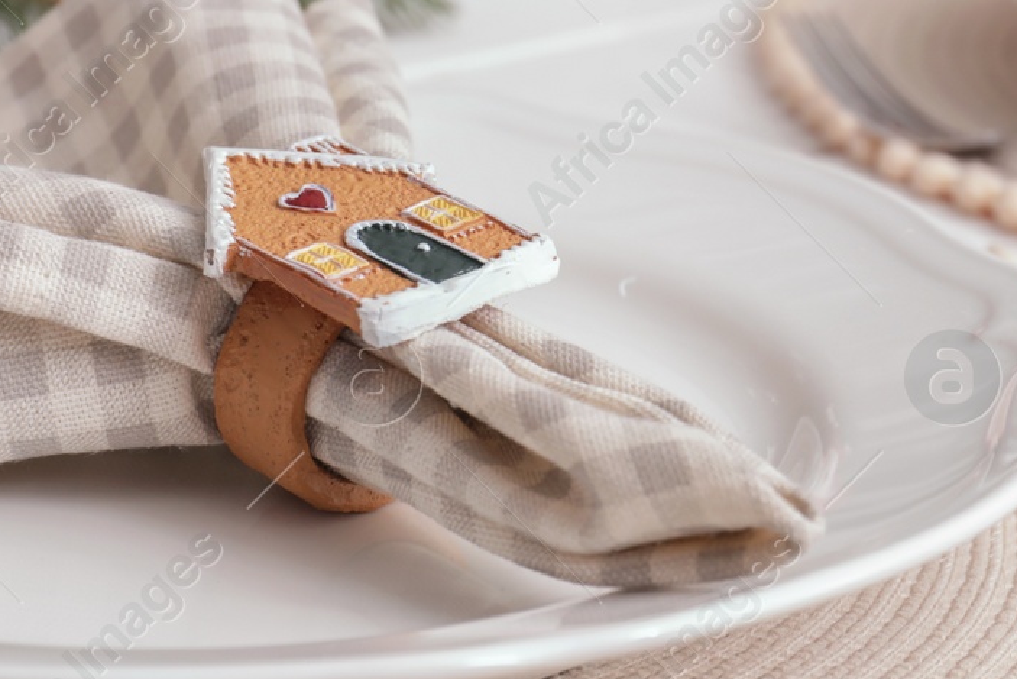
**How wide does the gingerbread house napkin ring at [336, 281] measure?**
1.8 inches.

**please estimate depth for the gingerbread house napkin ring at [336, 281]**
17.2 inches.

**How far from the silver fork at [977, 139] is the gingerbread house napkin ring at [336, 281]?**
7.9 inches.

